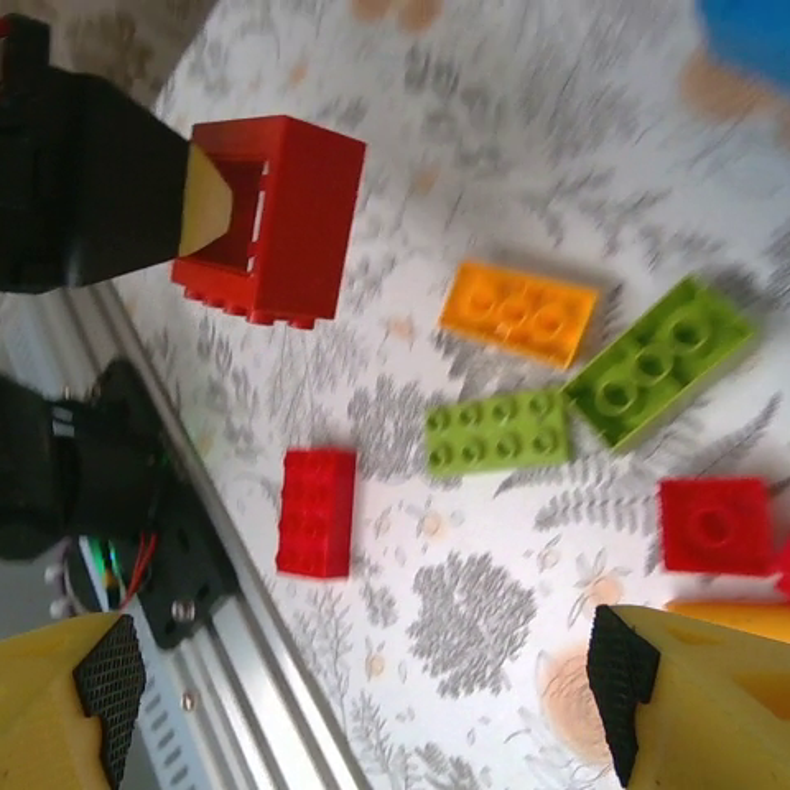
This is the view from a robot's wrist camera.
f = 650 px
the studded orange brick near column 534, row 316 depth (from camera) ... 26.1 centimeters.
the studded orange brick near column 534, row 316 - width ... 3.2 centimeters.
